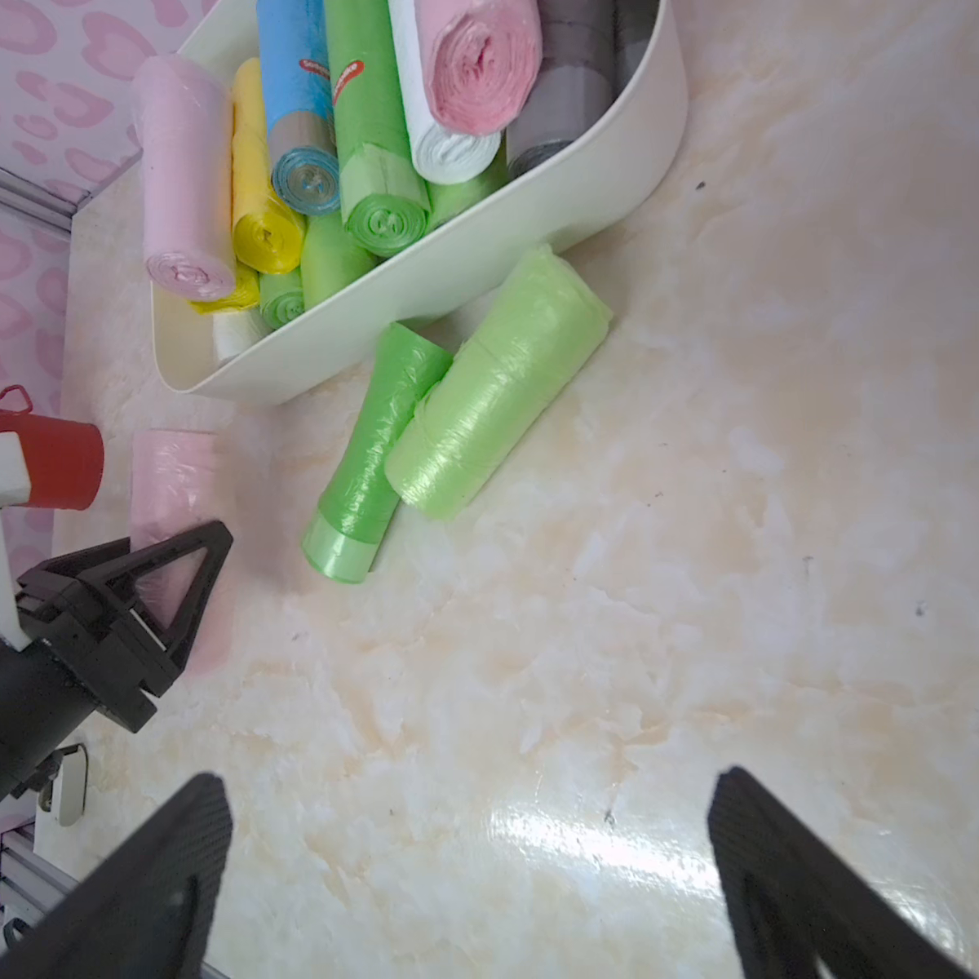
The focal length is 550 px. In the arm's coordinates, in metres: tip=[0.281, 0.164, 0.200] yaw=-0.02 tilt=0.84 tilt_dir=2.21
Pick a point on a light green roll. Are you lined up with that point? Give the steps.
Light green roll: pixel (381, 185)
Where the gripper would land if lowered straight down: (699, 674)
Gap right in the picture: about -0.111 m
Gap up in the picture: about 0.217 m
Picture right, in the arm's axes = (cos(yaw), sin(yaw)) = (cos(-0.02), sin(-0.02)) = (1.000, -0.020)
Picture up, in the arm's axes = (-sin(yaw), cos(yaw)) = (0.020, 1.000)
Move = gap right * picture right + gap up * picture up = -0.111 * (1.000, -0.020) + 0.217 * (0.020, 1.000) = (-0.107, 0.219) m
Goal = tip + move = (0.281, 0.164) + (-0.107, 0.219) = (0.174, 0.383) m
Distance to move = sqrt((-0.107)^2 + 0.219^2) = 0.244 m
Lined up (within 0.02 m)? 0.244 >= 0.02, so no
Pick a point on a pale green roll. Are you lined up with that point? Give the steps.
Pale green roll: pixel (278, 287)
Where the gripper would land if lowered straight down: (699, 674)
Gap right in the picture: about -0.239 m
Gap up in the picture: about 0.222 m
Picture right, in the arm's axes = (cos(yaw), sin(yaw)) = (cos(-0.02), sin(-0.02)) = (1.000, -0.020)
Picture up, in the arm's axes = (-sin(yaw), cos(yaw)) = (0.020, 1.000)
Move = gap right * picture right + gap up * picture up = -0.239 * (1.000, -0.020) + 0.222 * (0.020, 1.000) = (-0.235, 0.227) m
Goal = tip + move = (0.281, 0.164) + (-0.235, 0.227) = (0.046, 0.391) m
Distance to move = sqrt((-0.235)^2 + 0.227^2) = 0.327 m
Lined up (within 0.02 m)? 0.327 >= 0.02, so no
